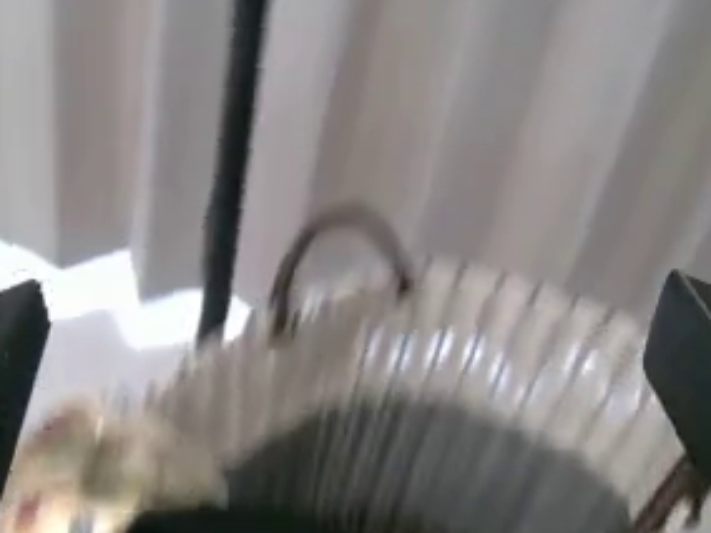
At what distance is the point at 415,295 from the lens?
715 mm

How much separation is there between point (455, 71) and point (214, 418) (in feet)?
2.121

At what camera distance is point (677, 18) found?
3.484 ft

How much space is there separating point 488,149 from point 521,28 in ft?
0.561

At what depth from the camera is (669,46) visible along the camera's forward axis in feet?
3.549

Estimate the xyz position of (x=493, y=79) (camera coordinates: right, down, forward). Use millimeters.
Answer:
(175, -240, 1080)

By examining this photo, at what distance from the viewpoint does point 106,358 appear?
116.1cm

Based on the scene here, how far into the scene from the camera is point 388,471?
83.3 centimetres

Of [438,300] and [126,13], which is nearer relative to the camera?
[438,300]

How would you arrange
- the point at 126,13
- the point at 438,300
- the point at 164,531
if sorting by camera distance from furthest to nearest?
the point at 126,13 → the point at 438,300 → the point at 164,531

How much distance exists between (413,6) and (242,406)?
602 millimetres

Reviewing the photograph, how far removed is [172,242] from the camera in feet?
3.927

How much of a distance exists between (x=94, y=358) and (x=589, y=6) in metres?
0.826

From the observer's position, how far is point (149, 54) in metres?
0.991

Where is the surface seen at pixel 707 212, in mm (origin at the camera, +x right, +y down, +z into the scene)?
(510, -77, 1229)

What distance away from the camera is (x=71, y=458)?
0.423m

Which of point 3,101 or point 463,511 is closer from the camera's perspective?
point 463,511

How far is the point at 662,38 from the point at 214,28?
565 millimetres

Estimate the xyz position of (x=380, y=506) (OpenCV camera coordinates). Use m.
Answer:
(0.026, 0.257, 0.855)

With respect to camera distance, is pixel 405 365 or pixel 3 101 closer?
pixel 405 365

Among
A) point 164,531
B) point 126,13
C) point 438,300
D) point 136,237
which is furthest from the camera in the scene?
point 136,237

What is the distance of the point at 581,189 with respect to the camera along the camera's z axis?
118.9 centimetres

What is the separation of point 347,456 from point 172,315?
55.5 cm
